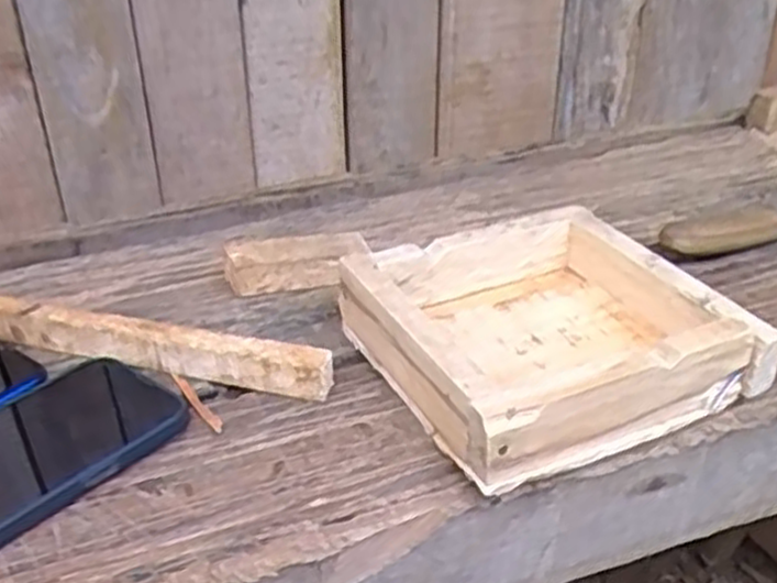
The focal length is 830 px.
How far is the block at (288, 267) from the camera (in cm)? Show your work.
Edges: (224, 264), (370, 251)
True span ~ 8.7 cm
Span in the image = sqrt((370 - 224)**2 + (264 - 251)**2) = 147 px
Distance = focal length * true span / span in the image = 830 * 8.7 / 147 = 49.1 cm
